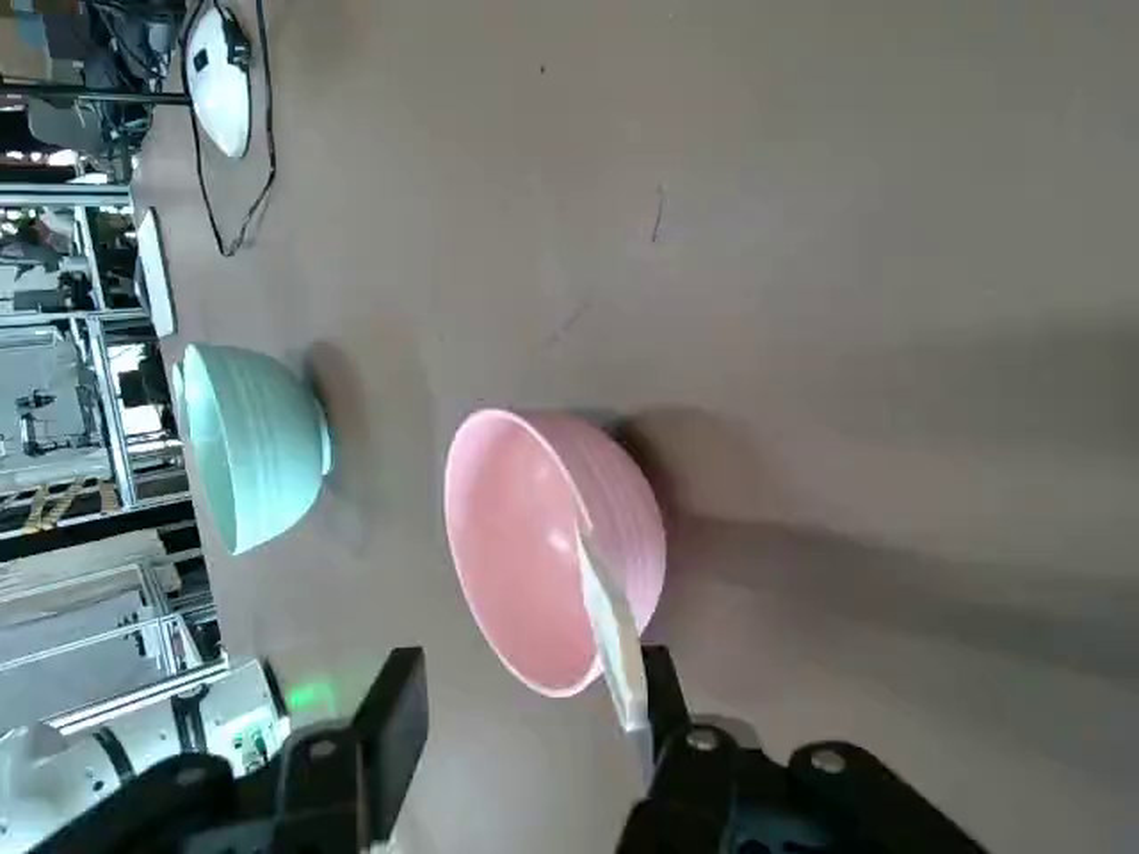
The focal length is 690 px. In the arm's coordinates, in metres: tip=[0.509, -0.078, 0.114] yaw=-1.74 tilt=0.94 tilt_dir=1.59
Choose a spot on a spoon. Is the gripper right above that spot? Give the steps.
Spoon: at (605, 614)
Spot straight below the gripper: (613, 637)
Error right in the image ~ -0.006 m
Error up in the image ~ 0.002 m
Image right, in the arm's axes = (cos(yaw), sin(yaw)) = (cos(-1.74), sin(-1.74)) = (-0.168, -0.986)
Image up, in the arm's axes = (-sin(yaw), cos(yaw)) = (0.986, -0.168)
Move = error right * image right + error up * image up = -0.006 * (-0.168, -0.986) + 0.002 * (0.986, -0.168) = (0.003, 0.006) m
Target = tip + move = (0.509, -0.078) + (0.003, 0.006) = (0.512, -0.072) m
Distance to move = sqrt(0.003**2 + 0.006**2) = 0.007 m
Lined up (within 0.02 m)? 0.007 < 0.02, so yes
